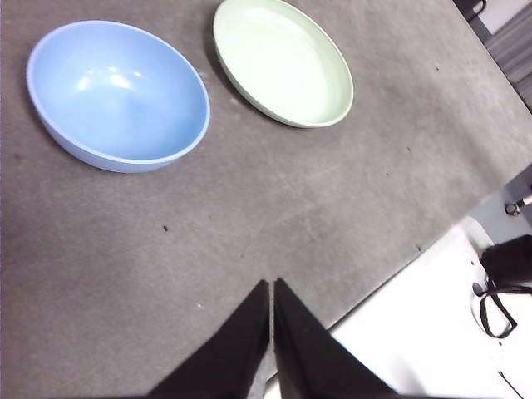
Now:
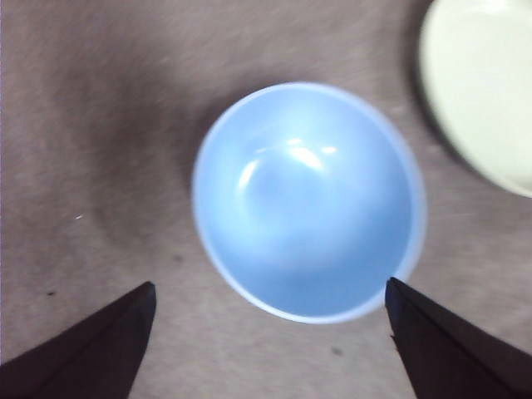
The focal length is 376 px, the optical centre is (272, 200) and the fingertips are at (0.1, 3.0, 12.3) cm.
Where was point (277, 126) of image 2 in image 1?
[95, 55]
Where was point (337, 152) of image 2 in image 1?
[148, 79]
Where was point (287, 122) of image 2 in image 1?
[103, 52]
